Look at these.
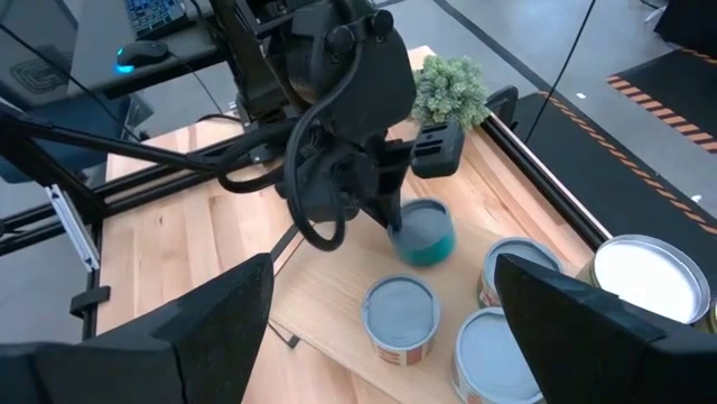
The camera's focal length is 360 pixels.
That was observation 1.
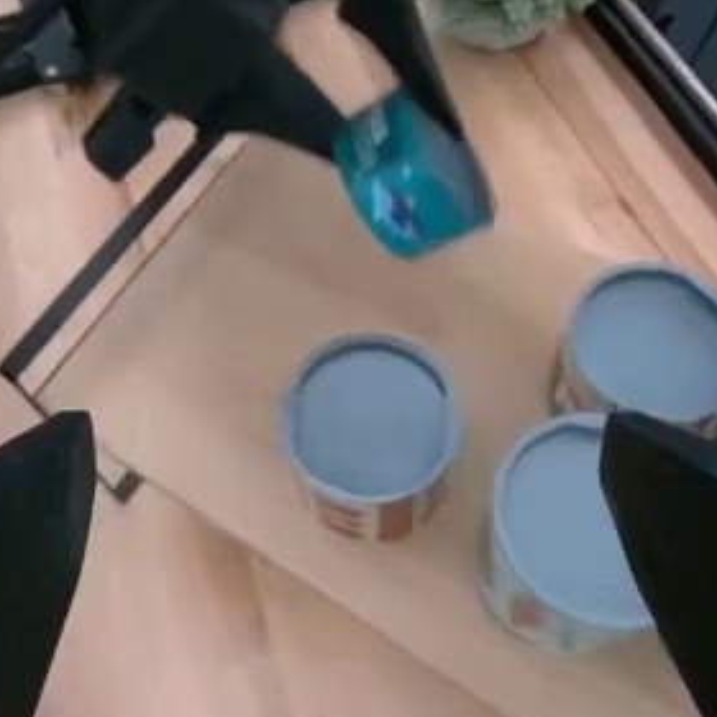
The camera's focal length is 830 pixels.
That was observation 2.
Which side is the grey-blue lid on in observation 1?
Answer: right
